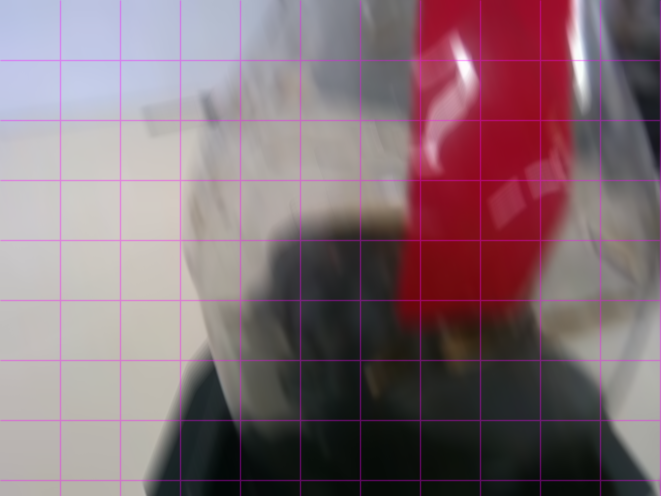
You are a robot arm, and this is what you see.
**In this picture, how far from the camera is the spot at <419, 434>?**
The z-distance from the camera to the spot at <419, 434> is 3.0 inches.

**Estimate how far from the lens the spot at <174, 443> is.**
The z-distance from the camera to the spot at <174, 443> is 2.4 inches.

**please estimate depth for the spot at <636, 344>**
The z-distance from the camera to the spot at <636, 344> is 6.6 inches.

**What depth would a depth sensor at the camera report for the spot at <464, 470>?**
The range from the camera to the spot at <464, 470> is 2.5 inches.

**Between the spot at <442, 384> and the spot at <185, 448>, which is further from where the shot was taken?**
As for the spot at <185, 448> and the spot at <442, 384>, the farther away is the spot at <442, 384>.

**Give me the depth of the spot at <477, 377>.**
The spot at <477, 377> is at a depth of 4.6 inches.

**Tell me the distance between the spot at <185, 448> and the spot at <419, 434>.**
The direct distance between the spot at <185, 448> and the spot at <419, 434> works out to 1.6 inches.

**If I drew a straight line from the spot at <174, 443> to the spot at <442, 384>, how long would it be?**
Straight-line distance, the spot at <174, 443> to the spot at <442, 384>: 3.0 inches.

